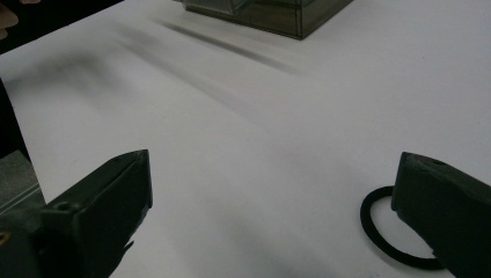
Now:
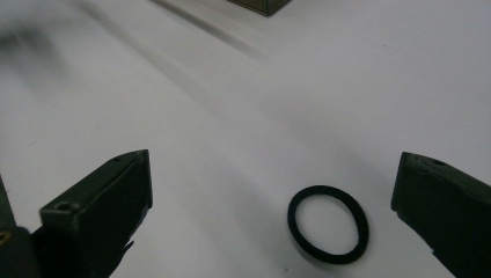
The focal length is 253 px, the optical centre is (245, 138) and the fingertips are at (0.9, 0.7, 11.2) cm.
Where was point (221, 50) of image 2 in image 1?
[260, 70]
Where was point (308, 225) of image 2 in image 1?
[384, 228]
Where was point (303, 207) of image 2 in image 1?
[376, 210]
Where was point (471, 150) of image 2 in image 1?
out of view
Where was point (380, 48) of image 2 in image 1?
[420, 59]
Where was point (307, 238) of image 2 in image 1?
[386, 241]
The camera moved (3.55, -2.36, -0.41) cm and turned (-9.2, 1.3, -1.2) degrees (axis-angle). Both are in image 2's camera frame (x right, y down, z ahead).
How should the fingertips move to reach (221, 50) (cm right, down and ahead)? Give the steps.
Match in image 1: (260, 70)
Lens distortion: small
Corrected for the turn = (260, 70) rotated by (9.2, -1.3, 1.2) degrees = (257, 24)
Disparity in x = 257 − 221 = 36 px
Pixels from centre = 257 − 245 = 12 px
Depth = (focal length × move right − pixels from centre × move ahead) / disparity = (253 × 3.55 − 12 × (-0.41)) / 36 = (898.15 − (-4.92)) / 36 = 903.07 / 36 = 25.1 cm
Right of the camera = (x − centre x) × depth / focal length = (221 − 245) × 25.1 / 253 = -2.4 cm
Down from the camera = (y − centre y) × depth / focal length = (50 − 138) × 25.1 / 253 = -8.7 cm
Offset = (right, down, depth) − fingertips = (-2.4, -8.7, 25.1) − (0.9, 0.7, 11.2) = (-3.3, -9.4, 13.9) cm
Between the fingers? no
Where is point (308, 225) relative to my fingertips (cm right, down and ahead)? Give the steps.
Match in image 1: (384, 228)
Lens distortion: small
Corrected for the turn = (384, 228) rotated by (9.2, -1.3, 1.2) degrees = (370, 186)
Disparity in x = 370 − 308 = 62 px
Pixels from centre = 370 − 245 = 125 px
Depth = (focal length × move right − pixels from centre × move ahead) / disparity = (253 × 3.55 − 125 × (-0.41)) / 62 = (898.15 − (-51.25)) / 62 = 949.4 / 62 = 15.3 cm
Right of the camera = (x − centre x) × depth / focal length = (308 − 245) × 15.3 / 253 = 3.8 cm
Down from the camera = (y − centre y) × depth / focal length = (225 − 138) × 15.3 / 253 = 5.3 cm
Offset = (right, down, depth) − fingertips = (3.8, 5.3, 15.3) − (0.9, 0.7, 11.2) = (2.9, 4.6, 4.1) cm
Between the fingers? no
